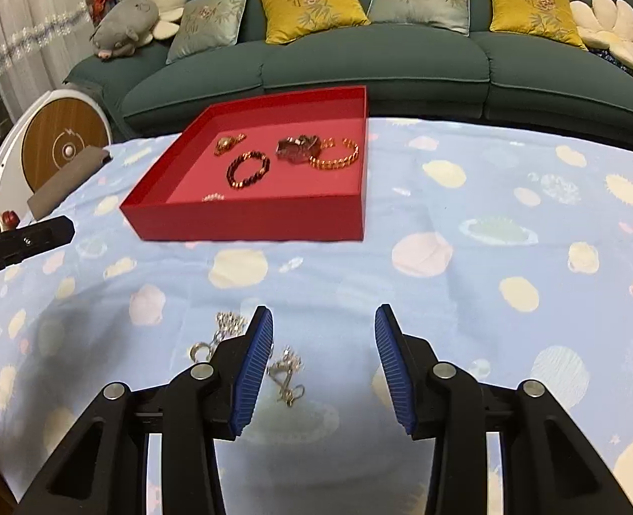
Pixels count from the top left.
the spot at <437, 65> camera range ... 69 cm
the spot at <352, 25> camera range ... 93 cm
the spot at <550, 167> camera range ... 27 cm
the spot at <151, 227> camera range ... 28 cm
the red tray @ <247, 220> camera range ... 25 cm
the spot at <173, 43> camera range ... 111 cm
